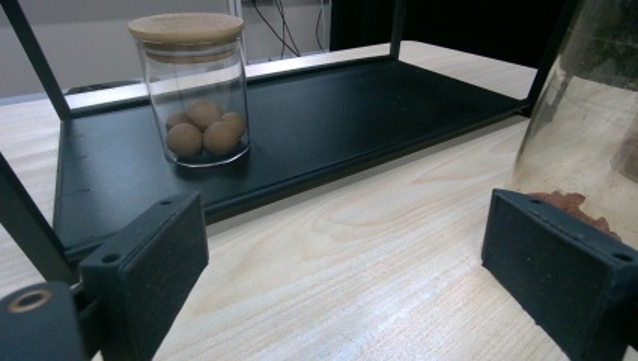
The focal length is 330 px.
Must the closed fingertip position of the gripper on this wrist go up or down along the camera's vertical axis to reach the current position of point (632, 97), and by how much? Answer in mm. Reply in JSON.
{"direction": "up", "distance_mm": 32}

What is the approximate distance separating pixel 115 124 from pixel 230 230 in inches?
6.72

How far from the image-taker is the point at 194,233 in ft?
0.254

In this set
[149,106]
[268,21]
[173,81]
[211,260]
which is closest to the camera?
[211,260]

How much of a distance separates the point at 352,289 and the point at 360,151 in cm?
11.9

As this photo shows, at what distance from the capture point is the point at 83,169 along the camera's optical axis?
8.64 inches

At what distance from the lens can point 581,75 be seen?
108 mm

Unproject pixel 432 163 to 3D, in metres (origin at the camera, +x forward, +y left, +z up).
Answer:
(0.248, -0.087, 0.013)

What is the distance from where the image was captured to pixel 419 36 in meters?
1.254

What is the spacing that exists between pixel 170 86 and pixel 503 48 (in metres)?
0.907

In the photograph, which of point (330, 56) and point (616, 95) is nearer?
point (616, 95)

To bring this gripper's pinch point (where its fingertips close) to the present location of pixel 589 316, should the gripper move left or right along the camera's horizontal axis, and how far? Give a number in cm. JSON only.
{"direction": "right", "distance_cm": 4.6}

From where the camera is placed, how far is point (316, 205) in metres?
0.206

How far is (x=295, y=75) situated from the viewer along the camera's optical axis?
0.383 meters

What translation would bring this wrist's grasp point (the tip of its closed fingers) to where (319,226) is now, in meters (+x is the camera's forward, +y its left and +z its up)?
(0.077, 0.009, -0.019)

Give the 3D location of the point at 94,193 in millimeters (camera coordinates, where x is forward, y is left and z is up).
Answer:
(198, 138, -8)

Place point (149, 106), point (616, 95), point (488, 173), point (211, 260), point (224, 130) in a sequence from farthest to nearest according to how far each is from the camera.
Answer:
point (149, 106) > point (488, 173) > point (224, 130) > point (211, 260) > point (616, 95)

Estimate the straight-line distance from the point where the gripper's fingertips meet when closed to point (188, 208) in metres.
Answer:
0.056

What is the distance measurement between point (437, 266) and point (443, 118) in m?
0.173

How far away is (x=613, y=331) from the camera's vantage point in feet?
0.211

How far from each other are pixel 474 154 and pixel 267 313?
20.4cm

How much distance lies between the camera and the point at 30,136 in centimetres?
28.2

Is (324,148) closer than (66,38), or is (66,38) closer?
(324,148)

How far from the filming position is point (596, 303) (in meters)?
0.065

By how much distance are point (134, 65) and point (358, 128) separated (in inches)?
58.52

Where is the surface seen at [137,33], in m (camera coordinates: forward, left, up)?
(0.179, 0.100, 0.081)

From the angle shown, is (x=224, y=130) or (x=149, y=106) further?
(x=149, y=106)
